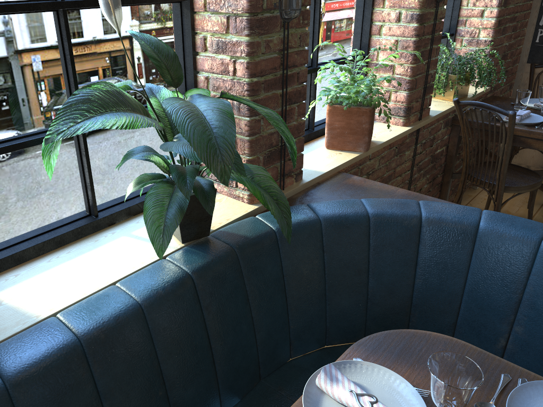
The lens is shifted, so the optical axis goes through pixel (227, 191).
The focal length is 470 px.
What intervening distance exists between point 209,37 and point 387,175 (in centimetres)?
134

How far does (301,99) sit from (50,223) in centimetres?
95

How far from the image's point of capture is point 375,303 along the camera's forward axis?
161 cm

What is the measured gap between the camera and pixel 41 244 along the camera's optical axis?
137cm

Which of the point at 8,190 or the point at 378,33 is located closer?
the point at 8,190

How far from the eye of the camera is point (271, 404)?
4.67 feet

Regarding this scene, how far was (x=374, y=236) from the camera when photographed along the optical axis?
61.8 inches

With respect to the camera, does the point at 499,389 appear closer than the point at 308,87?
Yes

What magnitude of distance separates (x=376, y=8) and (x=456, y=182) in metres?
1.60

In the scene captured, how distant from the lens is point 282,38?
1.52 m

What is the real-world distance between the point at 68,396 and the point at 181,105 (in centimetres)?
70

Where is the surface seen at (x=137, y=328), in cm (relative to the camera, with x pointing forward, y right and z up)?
(115, -22, -34)

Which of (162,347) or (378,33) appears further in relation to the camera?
(378,33)

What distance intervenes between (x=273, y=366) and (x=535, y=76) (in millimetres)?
3441

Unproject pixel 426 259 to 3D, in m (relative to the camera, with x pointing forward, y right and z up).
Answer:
(1.55, 0.66, -0.23)

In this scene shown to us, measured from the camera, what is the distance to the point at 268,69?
1.51m

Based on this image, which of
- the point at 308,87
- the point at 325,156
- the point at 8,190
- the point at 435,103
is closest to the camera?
the point at 8,190

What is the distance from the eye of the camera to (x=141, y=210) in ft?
5.28

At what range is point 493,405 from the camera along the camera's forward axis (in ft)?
3.41

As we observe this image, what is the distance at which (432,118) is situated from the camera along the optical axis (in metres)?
2.60

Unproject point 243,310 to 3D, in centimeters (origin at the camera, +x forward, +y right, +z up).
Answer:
(140, 5, -36)

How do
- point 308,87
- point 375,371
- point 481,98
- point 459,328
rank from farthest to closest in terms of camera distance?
point 481,98
point 308,87
point 459,328
point 375,371

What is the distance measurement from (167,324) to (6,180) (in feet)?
1.95
